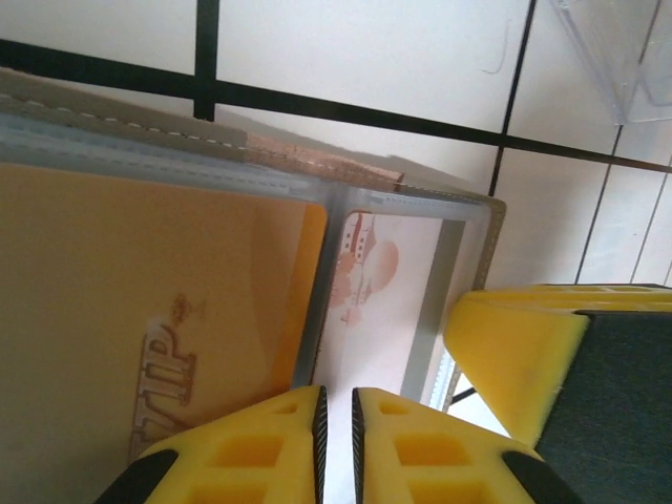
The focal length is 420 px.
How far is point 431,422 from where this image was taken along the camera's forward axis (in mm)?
72

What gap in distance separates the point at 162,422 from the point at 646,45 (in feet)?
0.764

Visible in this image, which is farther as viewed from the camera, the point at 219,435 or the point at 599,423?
the point at 599,423

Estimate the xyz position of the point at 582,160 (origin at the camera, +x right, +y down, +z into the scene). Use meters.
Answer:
(0.106, -0.040, 0.176)

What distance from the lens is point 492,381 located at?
0.348 feet

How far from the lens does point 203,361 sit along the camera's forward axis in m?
0.075

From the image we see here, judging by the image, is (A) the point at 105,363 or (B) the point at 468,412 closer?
(A) the point at 105,363

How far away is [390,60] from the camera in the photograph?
9.6 centimetres

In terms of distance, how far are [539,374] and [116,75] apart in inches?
4.06

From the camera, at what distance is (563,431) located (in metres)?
0.093

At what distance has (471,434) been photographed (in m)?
0.068

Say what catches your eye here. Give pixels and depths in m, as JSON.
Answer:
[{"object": "tan-yellow credit card", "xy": [158, 305], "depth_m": 0.067}, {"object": "white credit card", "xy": [378, 284], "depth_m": 0.104}]

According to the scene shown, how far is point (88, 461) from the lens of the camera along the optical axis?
0.220 feet

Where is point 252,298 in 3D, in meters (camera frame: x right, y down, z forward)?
(-0.015, 0.008, 0.078)

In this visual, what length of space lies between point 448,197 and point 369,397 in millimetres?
61

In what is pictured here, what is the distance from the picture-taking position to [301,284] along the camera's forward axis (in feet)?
0.279

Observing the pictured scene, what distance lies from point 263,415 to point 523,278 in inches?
5.38

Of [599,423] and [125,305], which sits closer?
[125,305]
